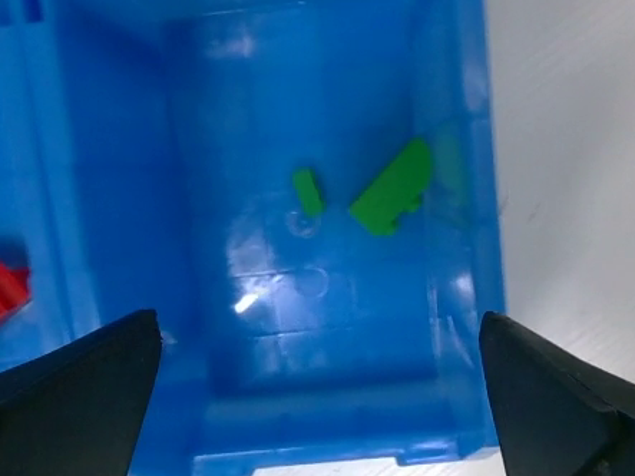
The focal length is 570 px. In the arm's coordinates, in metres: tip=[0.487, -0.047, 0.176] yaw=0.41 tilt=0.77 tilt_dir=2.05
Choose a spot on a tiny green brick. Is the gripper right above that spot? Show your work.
Tiny green brick: at (306, 185)
Spot straight below the gripper: (348, 260)
Offset right in the picture ≈ -0.021 m
Offset up in the picture ≈ 0.039 m
Picture right, in the arm's axes = (cos(yaw), sin(yaw)) = (cos(0.41), sin(0.41)) = (0.917, 0.399)
Picture up, in the arm's axes = (-sin(yaw), cos(yaw)) = (-0.399, 0.917)
Move = offset right × picture right + offset up × picture up = -0.021 × (0.917, 0.399) + 0.039 × (-0.399, 0.917) = (-0.035, 0.027) m
New position = tip + move = (0.487, -0.047) + (-0.035, 0.027) = (0.452, -0.020) m
Length of the move = √((-0.035)² + 0.027²) = 0.044 m
Lined up (within 0.02 m)? 0.044 ≥ 0.02, so no
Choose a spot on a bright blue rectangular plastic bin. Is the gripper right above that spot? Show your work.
Bright blue rectangular plastic bin: at (105, 89)
Spot straight below the gripper: (348, 260)
Offset right in the picture ≈ -0.090 m
Offset up in the picture ≈ 0.075 m
Picture right, in the arm's axes = (cos(yaw), sin(yaw)) = (cos(0.41), sin(0.41)) = (0.917, 0.399)
Picture up, in the arm's axes = (-sin(yaw), cos(yaw)) = (-0.399, 0.917)
Move = offset right × picture right + offset up × picture up = -0.090 × (0.917, 0.399) + 0.075 × (-0.399, 0.917) = (-0.112, 0.033) m
New position = tip + move = (0.487, -0.047) + (-0.112, 0.033) = (0.375, -0.014) m
Length of the move = √((-0.112)² + 0.033²) = 0.117 m
Lined up (within 0.02 m)? 0.117 ≥ 0.02, so no
